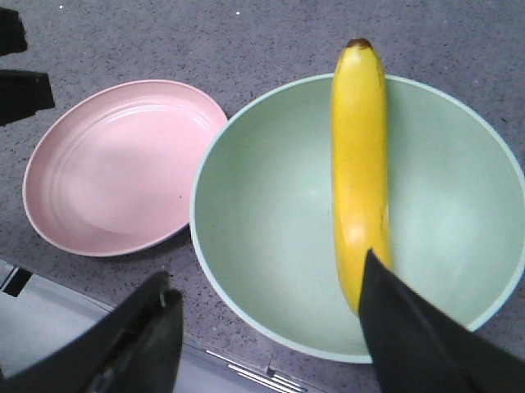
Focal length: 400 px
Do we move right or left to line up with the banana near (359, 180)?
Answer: In this image, the banana near (359, 180) sits on the gripper's right.
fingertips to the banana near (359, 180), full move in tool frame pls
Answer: In the end effector's frame, the offset from the fingertips to the banana near (359, 180) is 2.5 inches to the right, 0.9 inches down and 6.5 inches forward.
